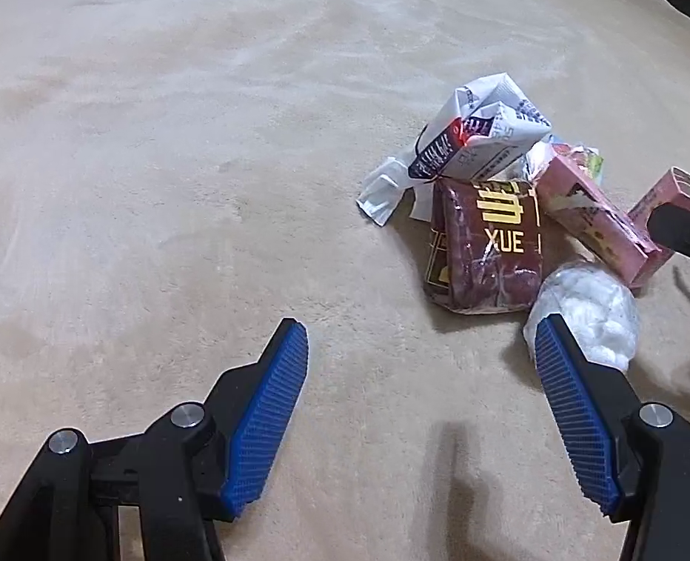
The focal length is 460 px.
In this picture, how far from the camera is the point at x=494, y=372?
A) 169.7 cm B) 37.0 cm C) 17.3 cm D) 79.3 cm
C
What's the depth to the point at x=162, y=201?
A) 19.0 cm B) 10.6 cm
A
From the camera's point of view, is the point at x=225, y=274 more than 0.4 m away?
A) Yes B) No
B
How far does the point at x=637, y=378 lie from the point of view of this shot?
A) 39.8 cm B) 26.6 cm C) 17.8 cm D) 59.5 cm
C
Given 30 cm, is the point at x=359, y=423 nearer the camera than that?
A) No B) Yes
B
